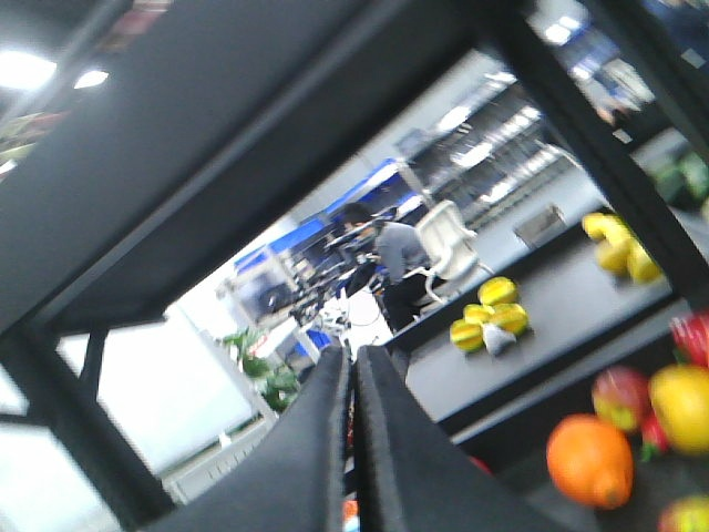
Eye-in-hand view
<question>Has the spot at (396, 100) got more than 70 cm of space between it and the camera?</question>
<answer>Yes.</answer>
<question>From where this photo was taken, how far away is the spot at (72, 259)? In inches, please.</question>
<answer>The spot at (72, 259) sits about 21.8 in away.</answer>
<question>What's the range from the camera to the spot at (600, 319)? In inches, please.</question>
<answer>41.9 in or so.</answer>
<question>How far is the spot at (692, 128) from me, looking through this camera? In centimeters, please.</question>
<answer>I'd say 75.0 cm.</answer>
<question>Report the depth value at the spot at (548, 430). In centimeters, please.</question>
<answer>Somewhere near 82.0 cm.</answer>
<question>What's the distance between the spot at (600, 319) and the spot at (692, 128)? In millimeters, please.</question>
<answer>Approximately 436 mm.</answer>
